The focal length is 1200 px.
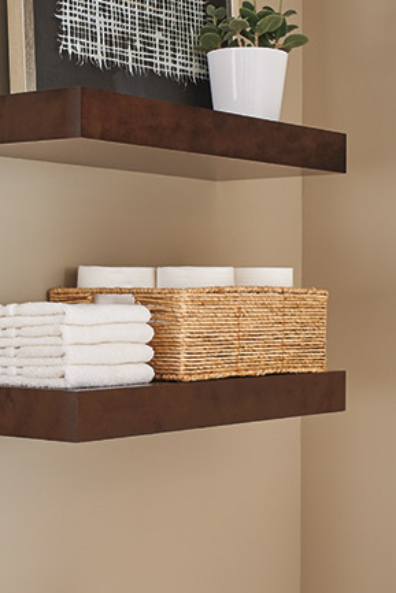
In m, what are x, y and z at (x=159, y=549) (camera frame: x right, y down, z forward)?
(-0.07, 0.43, 2.05)

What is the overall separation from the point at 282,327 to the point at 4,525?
524 millimetres

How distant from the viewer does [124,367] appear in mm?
1628

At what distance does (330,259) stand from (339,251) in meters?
0.03

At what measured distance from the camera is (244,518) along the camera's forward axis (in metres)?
2.26

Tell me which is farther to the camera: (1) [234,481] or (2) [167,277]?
(1) [234,481]

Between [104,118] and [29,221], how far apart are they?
0.30 m

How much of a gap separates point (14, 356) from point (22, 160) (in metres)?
0.34

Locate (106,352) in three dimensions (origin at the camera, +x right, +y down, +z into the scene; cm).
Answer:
(-12, 7, 160)

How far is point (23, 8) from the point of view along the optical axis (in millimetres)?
1714

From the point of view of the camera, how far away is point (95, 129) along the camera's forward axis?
1.55 meters

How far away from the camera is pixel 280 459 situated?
2.36 m

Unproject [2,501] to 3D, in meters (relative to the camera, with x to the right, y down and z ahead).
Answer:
(-0.29, 0.30, 1.76)

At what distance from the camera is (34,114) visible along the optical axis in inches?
61.9

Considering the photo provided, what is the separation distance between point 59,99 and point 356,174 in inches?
35.8

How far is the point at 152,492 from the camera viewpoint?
6.70ft

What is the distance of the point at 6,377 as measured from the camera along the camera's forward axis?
5.31 feet

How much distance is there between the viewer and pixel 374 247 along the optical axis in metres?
2.30

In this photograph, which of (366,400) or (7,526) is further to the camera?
(366,400)

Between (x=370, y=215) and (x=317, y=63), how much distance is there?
1.09ft
